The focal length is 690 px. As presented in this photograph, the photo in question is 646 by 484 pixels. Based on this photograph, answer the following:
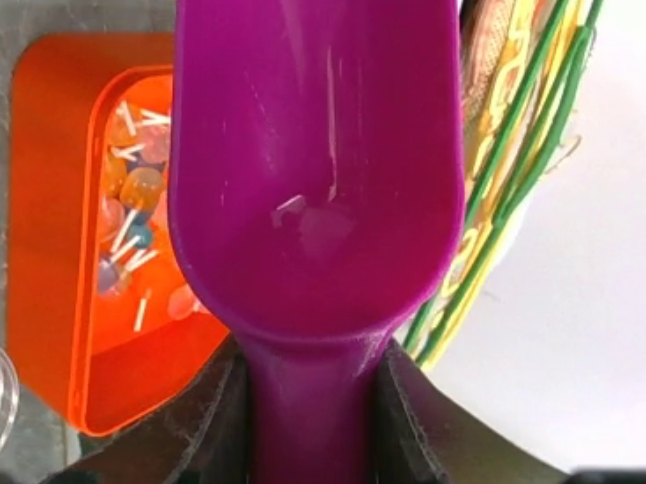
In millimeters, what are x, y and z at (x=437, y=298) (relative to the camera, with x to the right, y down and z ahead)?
(82, 40, 495)

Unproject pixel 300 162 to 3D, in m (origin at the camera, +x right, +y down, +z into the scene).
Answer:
(-0.004, -0.015, 0.135)

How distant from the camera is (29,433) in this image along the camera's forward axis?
0.383 m

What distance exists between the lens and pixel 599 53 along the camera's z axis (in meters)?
0.574

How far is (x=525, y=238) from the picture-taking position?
27.71 inches

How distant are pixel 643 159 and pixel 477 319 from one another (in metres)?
0.276

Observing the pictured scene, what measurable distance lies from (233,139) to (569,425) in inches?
29.59

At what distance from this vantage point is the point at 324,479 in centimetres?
12.0

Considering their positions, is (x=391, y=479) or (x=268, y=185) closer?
(x=391, y=479)

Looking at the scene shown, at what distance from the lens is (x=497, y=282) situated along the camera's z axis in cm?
75.3

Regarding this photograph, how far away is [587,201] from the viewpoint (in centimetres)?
64.5

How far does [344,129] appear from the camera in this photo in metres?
0.136

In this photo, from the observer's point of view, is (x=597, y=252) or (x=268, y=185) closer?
(x=268, y=185)

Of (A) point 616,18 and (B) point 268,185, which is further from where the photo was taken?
(A) point 616,18

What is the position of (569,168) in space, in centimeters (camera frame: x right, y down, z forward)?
(23.0, -6.9, 64.0)

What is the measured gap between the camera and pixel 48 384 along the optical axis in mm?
328

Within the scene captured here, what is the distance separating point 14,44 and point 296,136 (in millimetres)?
198

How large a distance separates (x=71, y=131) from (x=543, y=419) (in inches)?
27.21

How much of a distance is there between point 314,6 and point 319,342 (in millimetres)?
67

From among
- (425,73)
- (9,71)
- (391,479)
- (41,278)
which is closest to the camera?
(391,479)

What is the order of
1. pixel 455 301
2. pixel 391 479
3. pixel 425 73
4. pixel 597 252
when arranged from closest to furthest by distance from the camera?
pixel 391 479 < pixel 425 73 < pixel 455 301 < pixel 597 252

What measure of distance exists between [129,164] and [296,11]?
22.5 centimetres

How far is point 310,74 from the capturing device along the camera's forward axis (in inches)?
5.37
